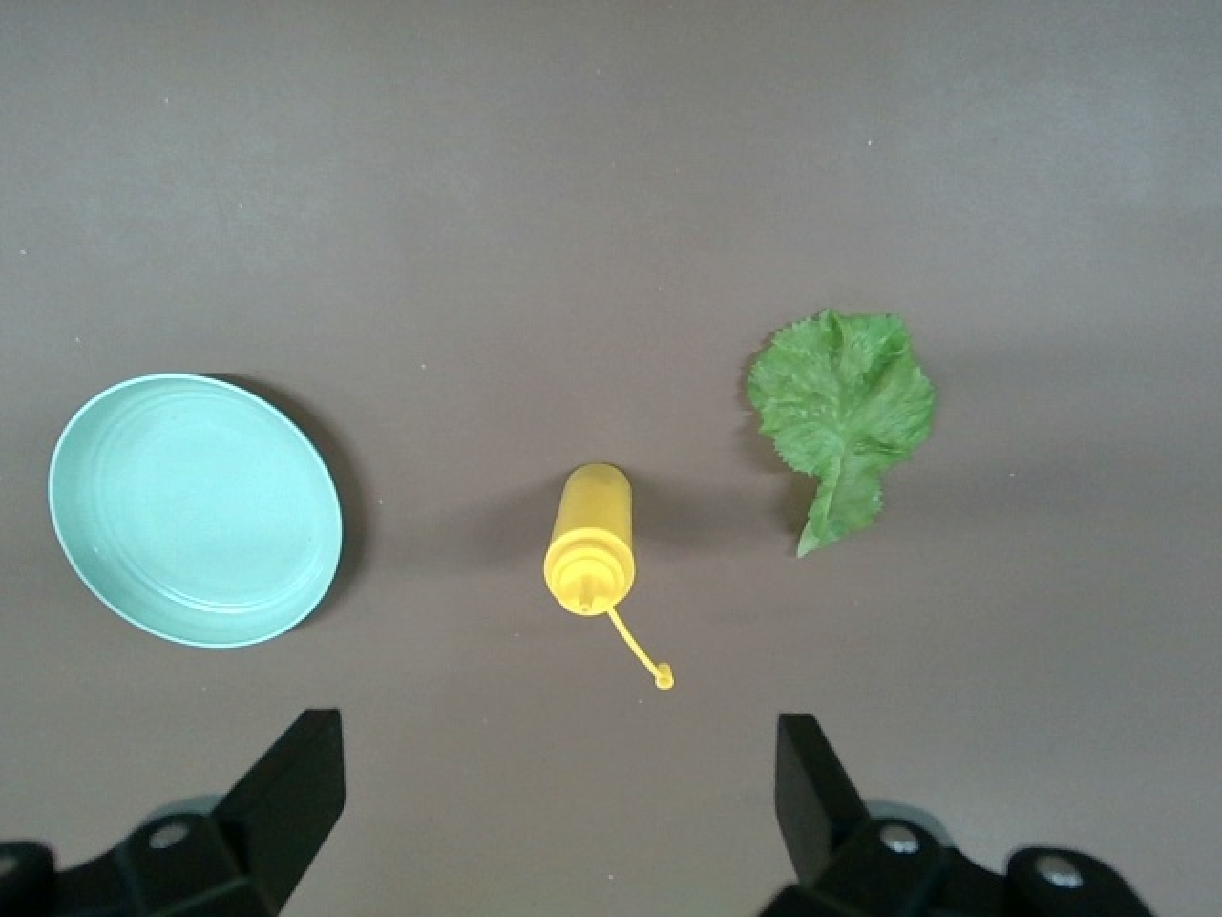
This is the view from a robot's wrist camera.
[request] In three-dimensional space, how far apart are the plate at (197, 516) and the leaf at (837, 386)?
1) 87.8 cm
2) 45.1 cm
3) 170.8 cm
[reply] 2) 45.1 cm
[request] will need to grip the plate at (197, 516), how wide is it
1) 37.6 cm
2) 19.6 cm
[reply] 2) 19.6 cm
